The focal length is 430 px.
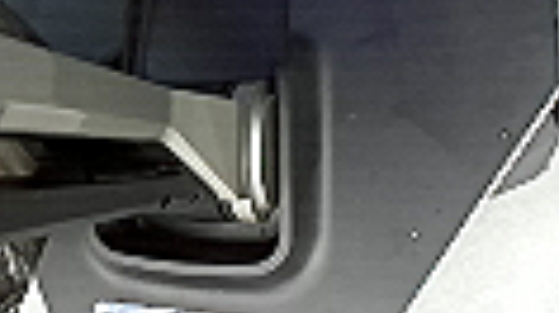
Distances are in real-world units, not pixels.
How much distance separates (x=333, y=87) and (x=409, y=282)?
0.19m

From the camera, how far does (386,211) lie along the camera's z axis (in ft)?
1.33

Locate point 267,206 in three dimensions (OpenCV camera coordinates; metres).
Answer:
(-0.010, 0.041, 0.355)

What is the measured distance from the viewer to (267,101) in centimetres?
36.5

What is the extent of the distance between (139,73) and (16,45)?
1.141 ft

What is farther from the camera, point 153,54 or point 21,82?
point 153,54

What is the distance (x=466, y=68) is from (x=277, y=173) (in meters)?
0.20

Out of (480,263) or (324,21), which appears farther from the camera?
(480,263)

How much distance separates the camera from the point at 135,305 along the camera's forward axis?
0.43 m

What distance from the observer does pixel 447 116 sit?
1.314ft

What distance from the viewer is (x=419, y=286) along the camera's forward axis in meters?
0.40

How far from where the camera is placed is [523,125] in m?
0.39

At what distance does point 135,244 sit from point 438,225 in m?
0.32

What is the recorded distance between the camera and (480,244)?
0.65 m

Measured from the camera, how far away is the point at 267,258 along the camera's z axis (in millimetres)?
403

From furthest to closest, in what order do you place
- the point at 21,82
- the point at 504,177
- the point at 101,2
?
the point at 101,2 > the point at 504,177 > the point at 21,82

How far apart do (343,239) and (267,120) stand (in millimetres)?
138

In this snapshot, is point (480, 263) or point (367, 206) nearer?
point (367, 206)

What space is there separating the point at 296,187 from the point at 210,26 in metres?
0.21

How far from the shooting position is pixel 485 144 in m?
0.40

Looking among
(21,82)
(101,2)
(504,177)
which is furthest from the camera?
(101,2)

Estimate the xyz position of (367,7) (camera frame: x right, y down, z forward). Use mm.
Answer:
(84, -145, 412)

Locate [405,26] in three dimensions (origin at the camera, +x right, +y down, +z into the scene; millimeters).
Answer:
(118, -124, 406)
